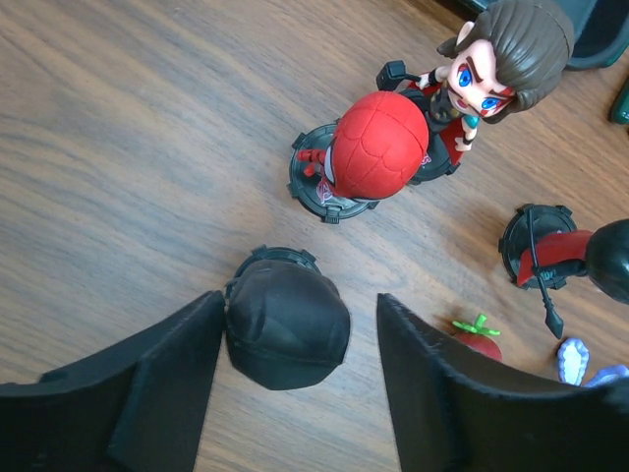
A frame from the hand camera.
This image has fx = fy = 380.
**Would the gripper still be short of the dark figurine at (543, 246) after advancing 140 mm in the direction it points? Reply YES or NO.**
NO

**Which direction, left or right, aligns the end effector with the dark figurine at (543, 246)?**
right

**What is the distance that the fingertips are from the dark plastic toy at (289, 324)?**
0.9 in

